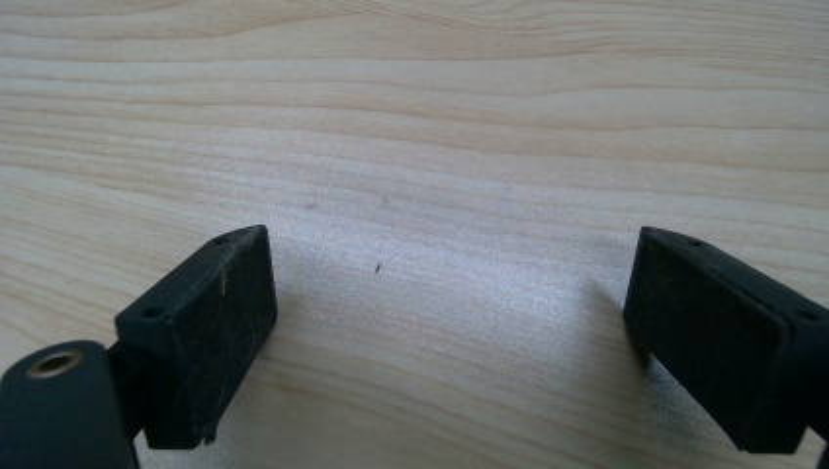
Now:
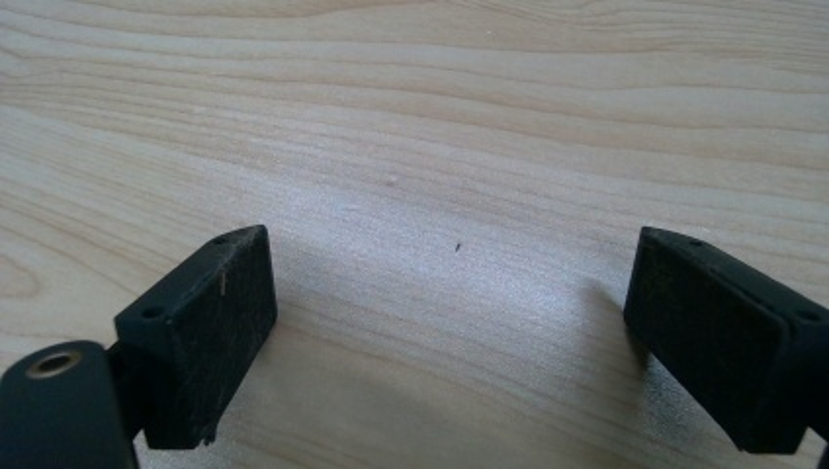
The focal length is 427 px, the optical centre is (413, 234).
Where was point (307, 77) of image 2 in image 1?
[227, 98]
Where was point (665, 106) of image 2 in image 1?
[590, 109]
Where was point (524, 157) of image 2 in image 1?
[448, 169]
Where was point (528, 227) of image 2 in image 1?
[451, 243]
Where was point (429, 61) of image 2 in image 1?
[352, 75]
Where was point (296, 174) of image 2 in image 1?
[212, 202]
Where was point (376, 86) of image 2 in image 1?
[297, 105]
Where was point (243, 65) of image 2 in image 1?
[160, 89]
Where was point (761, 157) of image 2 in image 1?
[684, 156]
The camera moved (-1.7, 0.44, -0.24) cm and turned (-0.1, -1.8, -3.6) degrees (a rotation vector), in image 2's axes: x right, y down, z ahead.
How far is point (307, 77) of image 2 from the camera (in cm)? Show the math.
In image 1: (227, 98)
Lens distortion: small
Corrected for the turn = (227, 98) rotated by (0.1, 1.8, 3.6) degrees = (251, 88)
Shift in x = 251 - 307 = -56 px
Pixels from centre = 251 - 413 = -162 px
Depth = (focal length * move right - pixels from centre * move ahead) / shift = (427 * (-1.7) - (-162) * (-0.24)) / (-56) = (-725.9 - 38.88) / (-56) = -764.78 / (-56) = 13.7 cm
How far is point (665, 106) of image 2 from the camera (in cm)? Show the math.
In image 1: (590, 109)
Lens distortion: small
Corrected for the turn = (590, 109) rotated by (0.1, 1.8, 3.6) degrees = (614, 118)
Shift in x = 614 - 665 = -51 px
Pixels from centre = 614 - 413 = 201 px
Depth = (focal length * move right - pixels from centre * move ahead) / shift = (427 * (-1.7) - 201 * (-0.24)) / (-51) = (-725.9 - (-48.24)) / (-51) = -677.66 / (-51) = 13.3 cm
